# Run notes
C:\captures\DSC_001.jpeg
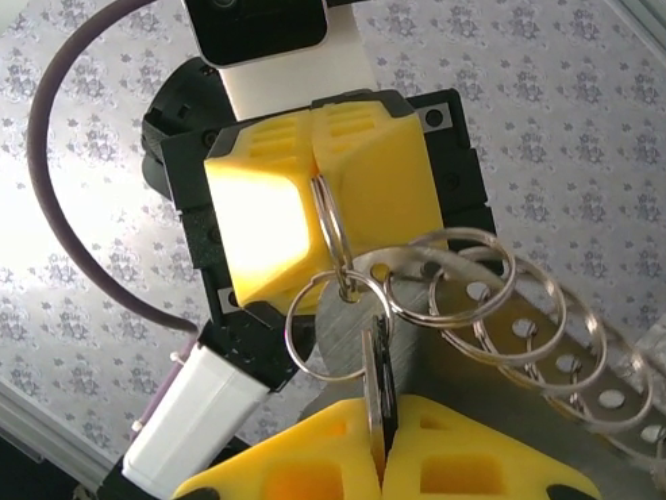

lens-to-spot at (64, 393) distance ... 821 mm
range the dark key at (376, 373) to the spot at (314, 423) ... 12 mm
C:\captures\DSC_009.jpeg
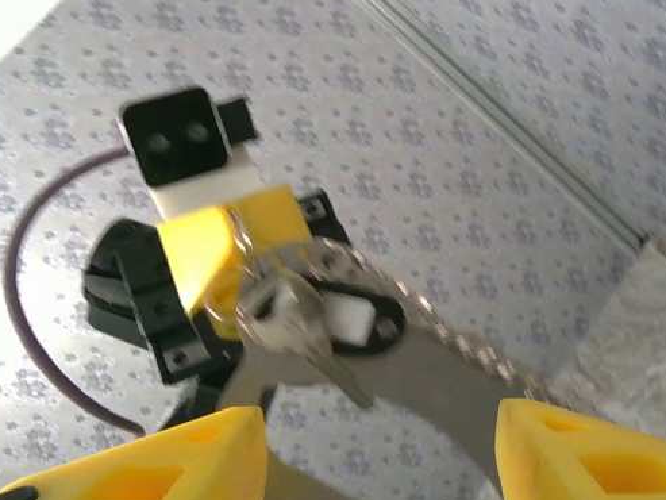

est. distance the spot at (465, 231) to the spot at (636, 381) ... 334 mm
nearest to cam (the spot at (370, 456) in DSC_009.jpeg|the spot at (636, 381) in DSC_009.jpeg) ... the spot at (636, 381) in DSC_009.jpeg
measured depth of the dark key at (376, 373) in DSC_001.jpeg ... 83 mm
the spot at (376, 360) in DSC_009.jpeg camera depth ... 170 mm
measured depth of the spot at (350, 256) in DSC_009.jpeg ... 175 mm
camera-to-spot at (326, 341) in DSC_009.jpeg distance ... 170 mm
